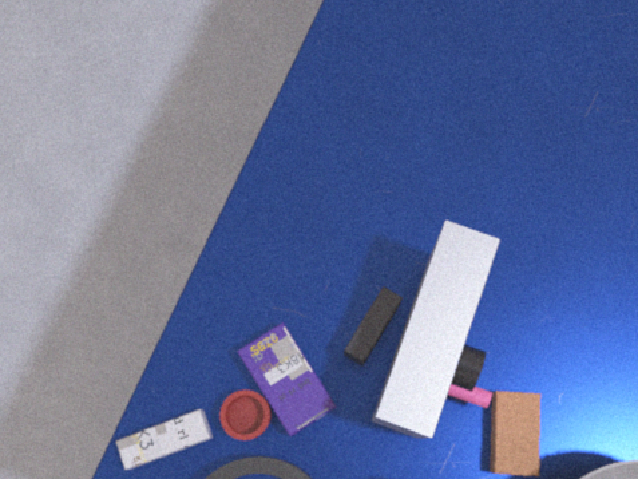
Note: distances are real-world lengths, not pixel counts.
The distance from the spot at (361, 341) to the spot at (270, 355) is 2.4in.
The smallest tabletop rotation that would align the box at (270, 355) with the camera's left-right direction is 58 degrees.
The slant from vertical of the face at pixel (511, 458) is 90 degrees.
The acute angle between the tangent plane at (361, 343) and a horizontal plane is 0 degrees.
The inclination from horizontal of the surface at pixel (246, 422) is 0 degrees.
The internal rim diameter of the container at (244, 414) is 1.0in.
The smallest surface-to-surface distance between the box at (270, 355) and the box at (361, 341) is 0.9in.
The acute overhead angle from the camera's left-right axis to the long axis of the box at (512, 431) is 86 degrees.
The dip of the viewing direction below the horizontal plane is 76 degrees.
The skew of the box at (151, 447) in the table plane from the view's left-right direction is 20 degrees.
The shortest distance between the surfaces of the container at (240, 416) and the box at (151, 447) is 0.4in.
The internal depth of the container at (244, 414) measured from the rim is 0.5in.
